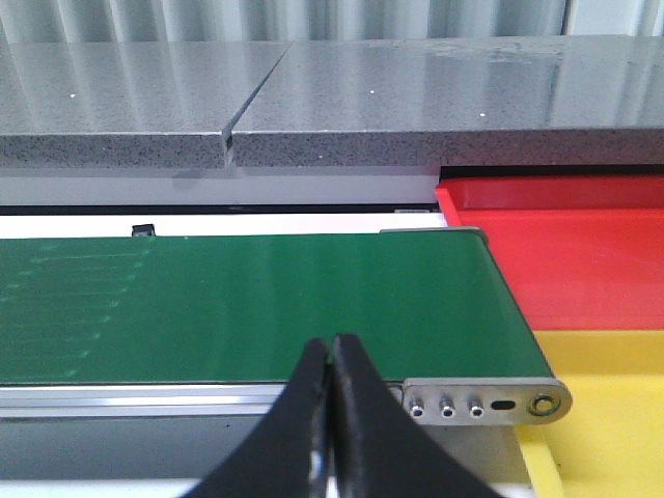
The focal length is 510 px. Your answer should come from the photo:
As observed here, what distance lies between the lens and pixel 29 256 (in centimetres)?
36.4

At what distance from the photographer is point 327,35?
108.0cm

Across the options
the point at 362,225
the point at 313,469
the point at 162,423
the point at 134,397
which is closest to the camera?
the point at 313,469

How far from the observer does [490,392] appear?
9.80 inches

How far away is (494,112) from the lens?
56.2 cm

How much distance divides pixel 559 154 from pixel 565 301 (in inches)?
6.85

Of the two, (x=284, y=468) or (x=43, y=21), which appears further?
(x=43, y=21)

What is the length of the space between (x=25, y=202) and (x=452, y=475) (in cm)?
64.3

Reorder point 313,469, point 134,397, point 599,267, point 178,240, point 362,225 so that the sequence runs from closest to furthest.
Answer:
1. point 313,469
2. point 134,397
3. point 178,240
4. point 599,267
5. point 362,225

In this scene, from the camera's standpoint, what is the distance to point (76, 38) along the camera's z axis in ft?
3.618

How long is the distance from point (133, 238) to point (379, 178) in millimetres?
273

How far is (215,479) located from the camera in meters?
0.064

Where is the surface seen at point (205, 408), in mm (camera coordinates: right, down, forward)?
(-61, 86, 257)

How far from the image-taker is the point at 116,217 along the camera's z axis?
57.0 centimetres

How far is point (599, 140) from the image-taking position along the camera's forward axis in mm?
507

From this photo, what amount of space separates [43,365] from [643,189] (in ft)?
1.837

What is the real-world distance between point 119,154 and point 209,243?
0.221 metres

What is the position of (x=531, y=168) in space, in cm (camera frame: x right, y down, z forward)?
(21.4, -7.2, 54.3)

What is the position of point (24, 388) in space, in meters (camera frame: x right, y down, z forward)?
(-0.151, 0.075, 0.256)

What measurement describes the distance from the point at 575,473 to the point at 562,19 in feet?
3.323

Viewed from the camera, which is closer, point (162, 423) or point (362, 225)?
point (162, 423)

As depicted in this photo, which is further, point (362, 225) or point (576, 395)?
point (362, 225)

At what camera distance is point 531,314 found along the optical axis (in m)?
0.400
